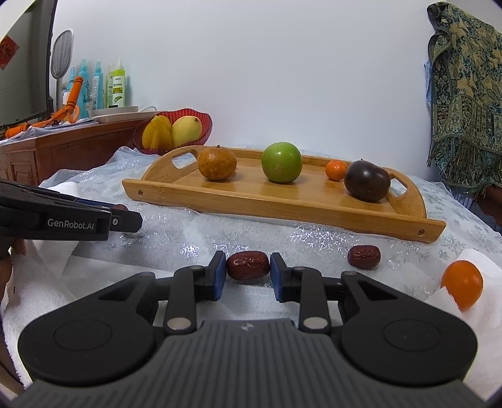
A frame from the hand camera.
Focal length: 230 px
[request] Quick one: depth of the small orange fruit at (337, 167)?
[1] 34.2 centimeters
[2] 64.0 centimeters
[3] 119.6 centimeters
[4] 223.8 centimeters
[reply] 1
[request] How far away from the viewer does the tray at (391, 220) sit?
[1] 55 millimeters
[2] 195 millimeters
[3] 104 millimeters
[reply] 2
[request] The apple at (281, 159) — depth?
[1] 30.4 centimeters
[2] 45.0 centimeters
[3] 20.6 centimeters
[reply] 1
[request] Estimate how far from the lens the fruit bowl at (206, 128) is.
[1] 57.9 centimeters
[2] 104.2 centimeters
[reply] 1
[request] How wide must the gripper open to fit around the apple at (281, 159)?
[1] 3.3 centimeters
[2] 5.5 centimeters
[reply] 2
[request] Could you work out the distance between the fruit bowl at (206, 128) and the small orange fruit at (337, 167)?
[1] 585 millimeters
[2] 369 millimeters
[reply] 2
